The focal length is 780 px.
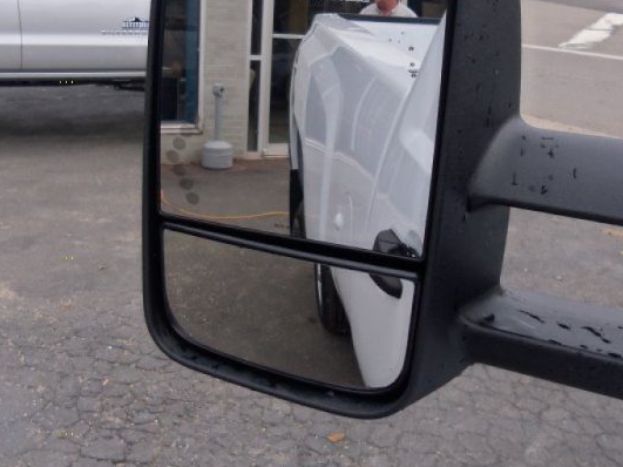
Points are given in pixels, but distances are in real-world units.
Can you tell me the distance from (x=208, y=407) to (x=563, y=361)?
8.61 feet

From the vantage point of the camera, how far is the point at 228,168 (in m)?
1.18

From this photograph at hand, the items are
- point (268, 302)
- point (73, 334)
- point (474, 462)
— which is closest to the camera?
point (268, 302)

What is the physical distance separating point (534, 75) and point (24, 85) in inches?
304

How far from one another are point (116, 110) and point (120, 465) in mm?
7385

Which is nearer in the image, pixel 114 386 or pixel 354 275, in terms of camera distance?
pixel 354 275

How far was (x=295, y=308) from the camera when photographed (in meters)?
1.41

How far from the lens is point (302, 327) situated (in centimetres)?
133

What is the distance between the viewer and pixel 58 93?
11139 millimetres

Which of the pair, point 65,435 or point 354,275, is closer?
point 354,275

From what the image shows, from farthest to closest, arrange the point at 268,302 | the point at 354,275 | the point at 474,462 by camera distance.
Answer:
the point at 474,462, the point at 268,302, the point at 354,275

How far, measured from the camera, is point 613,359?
1039mm

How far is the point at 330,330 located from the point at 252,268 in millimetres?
174

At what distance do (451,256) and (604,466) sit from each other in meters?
2.55

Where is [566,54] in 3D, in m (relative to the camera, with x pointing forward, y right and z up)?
(1.20, 0.39, 0.28)

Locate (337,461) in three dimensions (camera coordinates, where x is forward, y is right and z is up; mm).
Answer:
(3182, 103, -915)

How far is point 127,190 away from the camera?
21.4 ft

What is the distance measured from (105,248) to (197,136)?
4.00 meters

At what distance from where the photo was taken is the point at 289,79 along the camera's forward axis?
4.71 ft

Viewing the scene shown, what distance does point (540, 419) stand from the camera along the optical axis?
11.5 feet

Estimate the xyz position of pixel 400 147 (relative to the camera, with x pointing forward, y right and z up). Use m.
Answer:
(1.11, 0.13, 0.12)

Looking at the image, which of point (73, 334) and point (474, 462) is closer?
point (474, 462)

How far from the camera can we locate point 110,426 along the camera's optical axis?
334cm
